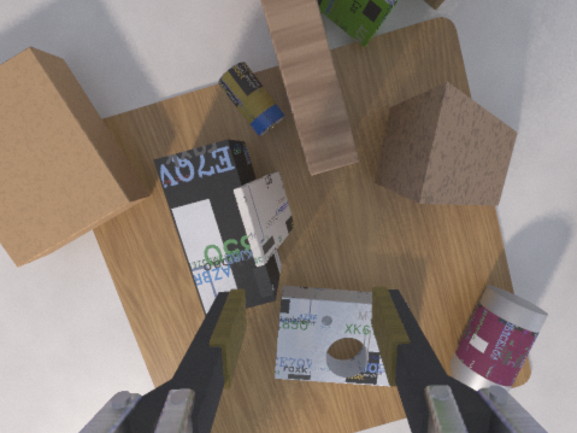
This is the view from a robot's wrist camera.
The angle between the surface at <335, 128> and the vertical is 90°.
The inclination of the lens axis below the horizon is 80°.
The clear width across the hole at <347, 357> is 4 cm.
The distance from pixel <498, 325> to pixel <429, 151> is 18 cm.
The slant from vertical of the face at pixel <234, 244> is 90°.
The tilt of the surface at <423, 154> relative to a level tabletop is 90°.
